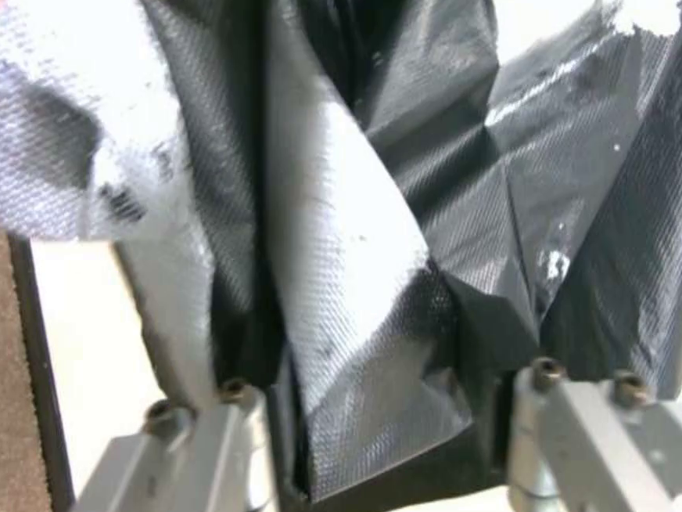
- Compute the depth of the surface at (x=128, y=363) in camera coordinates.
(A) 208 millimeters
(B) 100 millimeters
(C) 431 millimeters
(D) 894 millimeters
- C
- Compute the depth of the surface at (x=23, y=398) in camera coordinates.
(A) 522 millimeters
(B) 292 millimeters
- A
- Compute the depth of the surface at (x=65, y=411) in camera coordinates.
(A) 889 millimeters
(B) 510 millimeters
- B
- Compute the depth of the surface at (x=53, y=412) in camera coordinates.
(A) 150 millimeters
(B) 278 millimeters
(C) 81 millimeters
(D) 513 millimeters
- D
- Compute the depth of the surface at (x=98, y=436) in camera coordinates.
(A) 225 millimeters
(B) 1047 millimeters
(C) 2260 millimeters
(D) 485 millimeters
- D
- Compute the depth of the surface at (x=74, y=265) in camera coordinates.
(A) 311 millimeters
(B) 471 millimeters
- B
